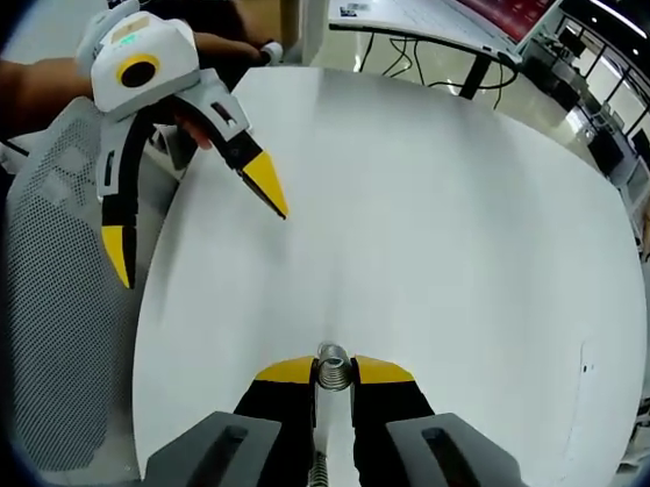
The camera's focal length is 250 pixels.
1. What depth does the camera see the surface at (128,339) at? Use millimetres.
198
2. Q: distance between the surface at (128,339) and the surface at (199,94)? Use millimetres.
260
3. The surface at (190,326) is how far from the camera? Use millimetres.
188
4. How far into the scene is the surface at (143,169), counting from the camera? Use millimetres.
221
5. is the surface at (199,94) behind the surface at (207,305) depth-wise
No.
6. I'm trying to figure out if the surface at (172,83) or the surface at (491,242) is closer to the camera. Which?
surface at (172,83)
